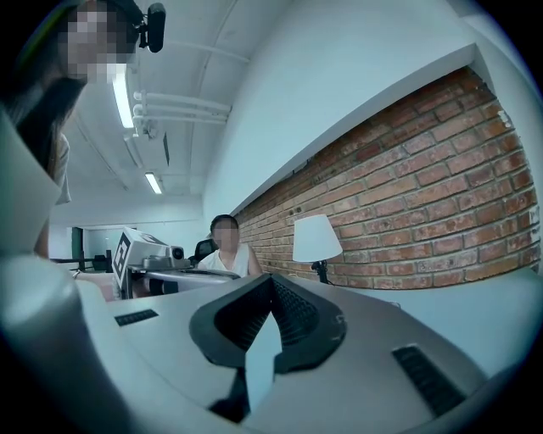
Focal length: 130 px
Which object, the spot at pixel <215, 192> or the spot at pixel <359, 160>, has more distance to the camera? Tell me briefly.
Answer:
The spot at pixel <215, 192> is farther.
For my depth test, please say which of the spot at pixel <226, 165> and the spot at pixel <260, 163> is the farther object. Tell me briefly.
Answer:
The spot at pixel <226, 165> is farther.
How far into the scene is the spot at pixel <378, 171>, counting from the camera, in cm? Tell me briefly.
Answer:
Roughly 40.0 cm.
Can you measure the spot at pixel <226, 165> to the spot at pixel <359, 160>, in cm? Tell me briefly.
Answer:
Looks like 153.0 cm.
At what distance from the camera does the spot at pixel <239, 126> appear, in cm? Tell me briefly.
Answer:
Maybe 115.9 cm.
